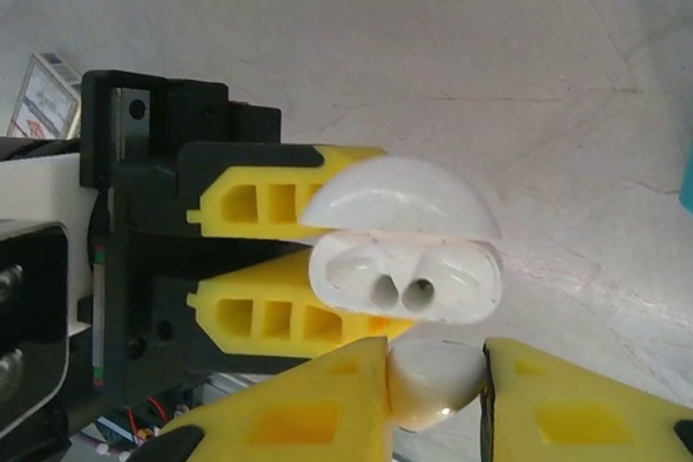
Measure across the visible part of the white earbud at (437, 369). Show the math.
Physical size ≈ 1.2 cm
Endpoints: (437, 340), (437, 422)
Apparent size = 422 - 340 = 82 px
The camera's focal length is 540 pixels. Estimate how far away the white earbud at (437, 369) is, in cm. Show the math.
Depth = focal length * physical size / apparent size = 540 * 1.2 / 82 = 7.9 cm
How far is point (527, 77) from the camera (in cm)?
28.2
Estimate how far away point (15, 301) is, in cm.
10.9
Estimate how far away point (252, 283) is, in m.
0.146
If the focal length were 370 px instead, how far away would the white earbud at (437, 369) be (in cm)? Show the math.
Depth = focal length * physical size / apparent size = 370 * 1.2 / 82 = 5.4 cm
